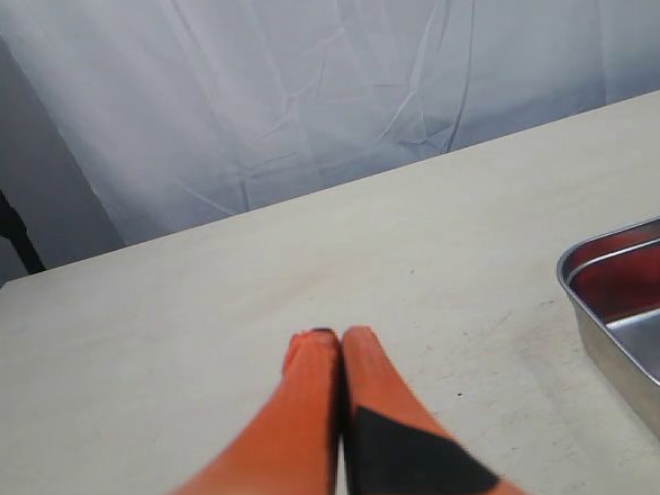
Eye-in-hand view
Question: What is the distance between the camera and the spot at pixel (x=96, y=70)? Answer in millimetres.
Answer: 671 mm

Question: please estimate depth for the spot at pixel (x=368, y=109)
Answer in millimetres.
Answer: 717 mm

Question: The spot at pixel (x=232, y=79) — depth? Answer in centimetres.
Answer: 68.6 cm

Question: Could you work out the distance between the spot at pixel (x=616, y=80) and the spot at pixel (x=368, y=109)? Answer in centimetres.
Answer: 33.3 cm

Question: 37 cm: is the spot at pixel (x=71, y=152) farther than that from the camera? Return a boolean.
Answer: True

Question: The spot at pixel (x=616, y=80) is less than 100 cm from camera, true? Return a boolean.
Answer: True

